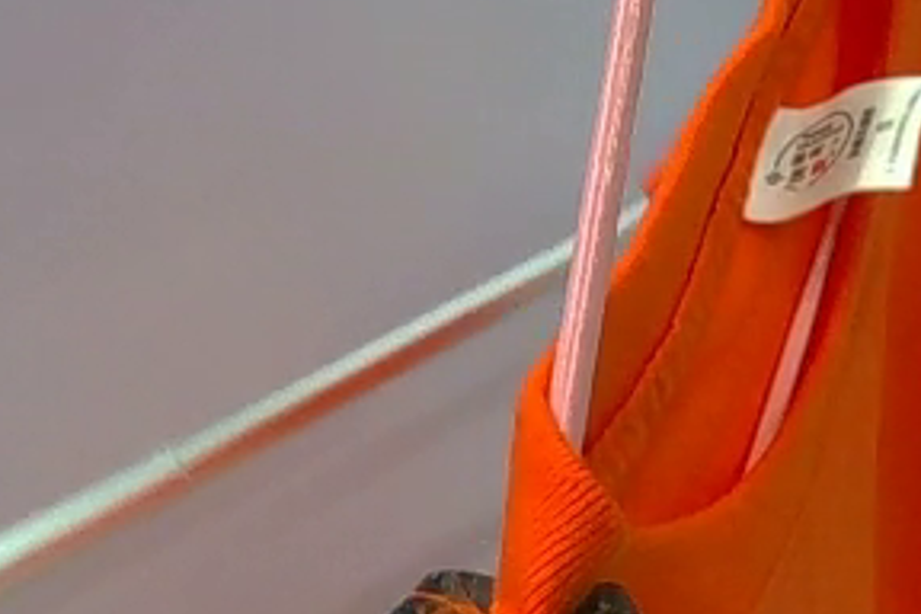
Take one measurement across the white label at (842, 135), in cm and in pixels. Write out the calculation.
Actual size ≈ 1.5 cm
Edges: (833, 97), (857, 190)
Size in the image = √((857 - 833)² + (190 - 97)²) = 96 px
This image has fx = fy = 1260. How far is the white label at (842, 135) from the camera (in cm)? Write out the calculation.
Distance from the camera = focal length · actual size / size in the image = 1260 · 1.5 / 96 = 19.7 cm
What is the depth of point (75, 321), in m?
0.60
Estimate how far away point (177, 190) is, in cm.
61.3
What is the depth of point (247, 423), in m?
0.47
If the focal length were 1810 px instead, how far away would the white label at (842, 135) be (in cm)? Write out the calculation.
Distance from the camera = focal length · actual size / size in the image = 1810 · 1.5 / 96 = 28.3 cm
